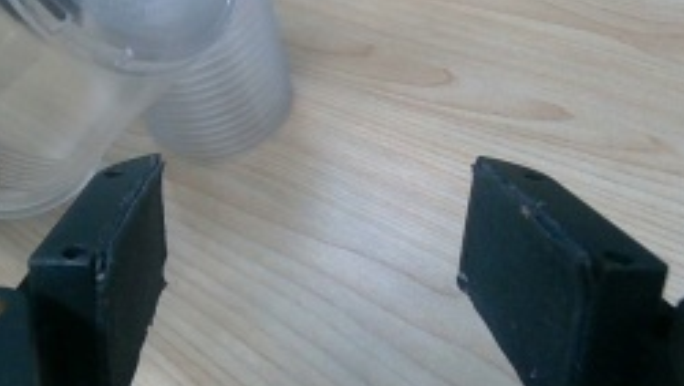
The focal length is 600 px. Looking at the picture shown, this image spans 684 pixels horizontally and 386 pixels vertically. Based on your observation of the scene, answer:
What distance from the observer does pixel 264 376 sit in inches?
8.01

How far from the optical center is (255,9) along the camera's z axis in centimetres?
21.7

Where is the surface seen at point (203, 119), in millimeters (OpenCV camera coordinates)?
(-57, -30, 239)

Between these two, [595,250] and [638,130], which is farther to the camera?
[638,130]

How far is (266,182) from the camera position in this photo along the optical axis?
0.251 m

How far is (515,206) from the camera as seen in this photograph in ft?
0.302

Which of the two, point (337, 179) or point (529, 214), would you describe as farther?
point (337, 179)

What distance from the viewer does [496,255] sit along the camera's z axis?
3.86 inches

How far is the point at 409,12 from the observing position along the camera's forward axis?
30.4cm

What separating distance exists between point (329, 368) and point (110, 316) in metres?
0.143

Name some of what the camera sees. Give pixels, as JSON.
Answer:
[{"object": "cup", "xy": [47, 23]}]

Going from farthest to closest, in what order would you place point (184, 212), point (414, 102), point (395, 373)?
point (414, 102), point (184, 212), point (395, 373)

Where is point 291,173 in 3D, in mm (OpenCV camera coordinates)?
(-22, -8, 253)

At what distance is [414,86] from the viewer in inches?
10.81

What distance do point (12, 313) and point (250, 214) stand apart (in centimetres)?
18.0

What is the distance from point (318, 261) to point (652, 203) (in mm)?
121

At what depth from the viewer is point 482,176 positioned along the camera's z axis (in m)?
0.102

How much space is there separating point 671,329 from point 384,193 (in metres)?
0.170
